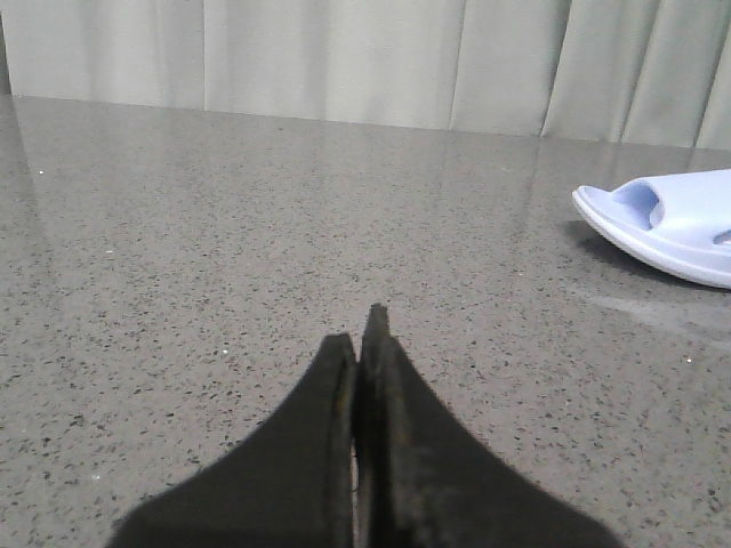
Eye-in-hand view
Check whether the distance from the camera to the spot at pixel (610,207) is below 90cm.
yes

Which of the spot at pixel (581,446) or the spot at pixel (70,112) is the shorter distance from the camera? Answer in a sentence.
That's the spot at pixel (581,446).

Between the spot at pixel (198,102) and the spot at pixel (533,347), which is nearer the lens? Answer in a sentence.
The spot at pixel (533,347) is nearer.

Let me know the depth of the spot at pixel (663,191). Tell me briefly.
About 37.8cm from the camera.

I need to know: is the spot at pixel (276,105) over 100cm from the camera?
no

